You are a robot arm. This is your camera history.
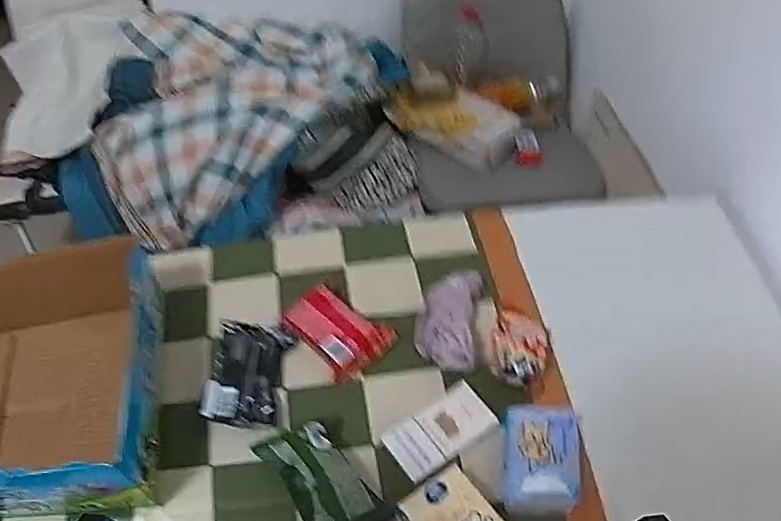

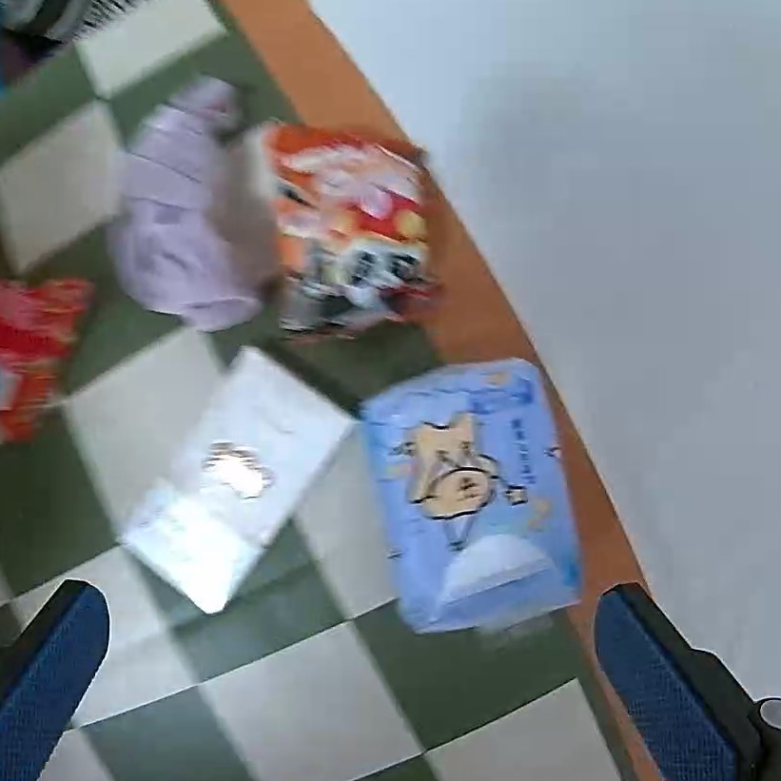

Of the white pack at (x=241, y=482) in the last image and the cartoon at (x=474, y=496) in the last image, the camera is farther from the white pack.
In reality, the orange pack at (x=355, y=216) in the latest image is 5 cm wide.
